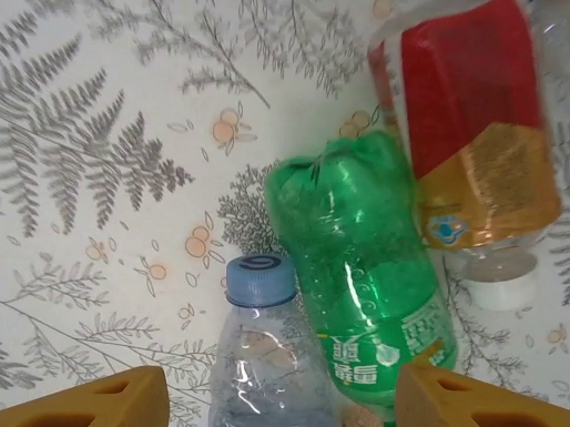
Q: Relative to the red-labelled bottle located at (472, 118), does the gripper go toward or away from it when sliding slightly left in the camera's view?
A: away from
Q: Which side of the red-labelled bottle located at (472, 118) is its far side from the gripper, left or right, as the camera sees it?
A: right
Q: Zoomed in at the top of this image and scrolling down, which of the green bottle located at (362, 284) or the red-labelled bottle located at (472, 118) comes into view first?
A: the red-labelled bottle
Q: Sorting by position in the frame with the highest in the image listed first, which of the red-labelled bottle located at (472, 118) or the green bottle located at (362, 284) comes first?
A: the red-labelled bottle
